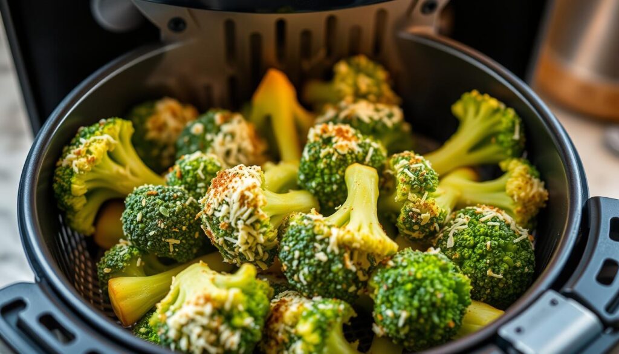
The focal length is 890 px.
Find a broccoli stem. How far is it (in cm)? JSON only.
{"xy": [150, 288], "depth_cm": 35.4}
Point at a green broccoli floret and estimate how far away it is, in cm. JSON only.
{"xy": [337, 242], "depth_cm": 32.7}
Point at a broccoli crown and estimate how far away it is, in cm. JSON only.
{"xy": [98, 171], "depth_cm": 37.3}
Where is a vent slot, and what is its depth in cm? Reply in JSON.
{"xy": [256, 57], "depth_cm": 43.3}
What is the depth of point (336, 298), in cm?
33.4
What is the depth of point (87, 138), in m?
0.371
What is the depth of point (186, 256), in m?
0.364
